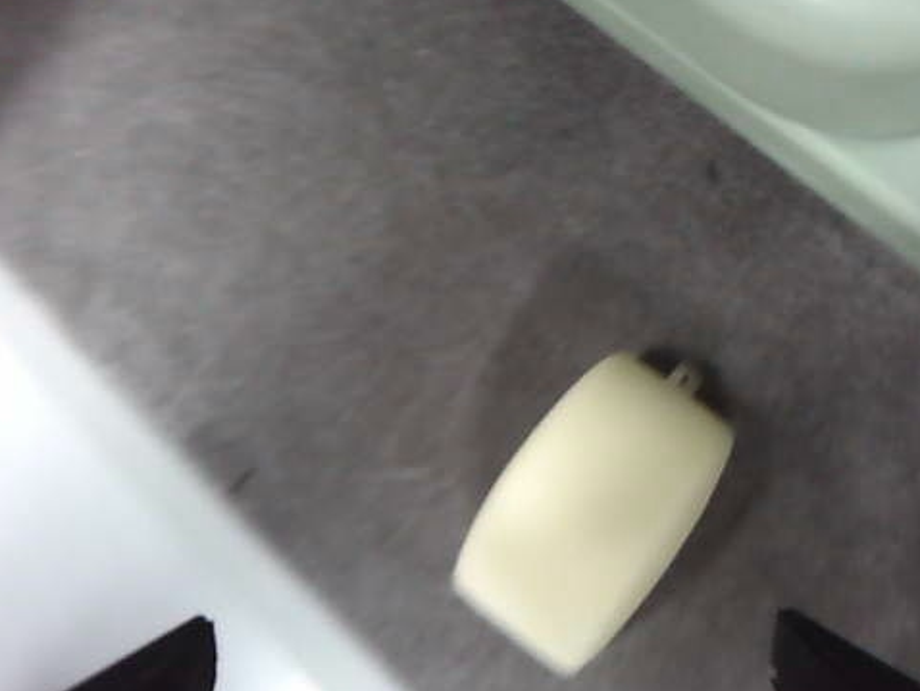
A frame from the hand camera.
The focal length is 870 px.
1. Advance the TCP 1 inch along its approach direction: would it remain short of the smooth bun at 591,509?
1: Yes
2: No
1
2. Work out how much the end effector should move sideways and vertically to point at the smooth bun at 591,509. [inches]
Right by 0.7 inches / up by 0.0 inches.
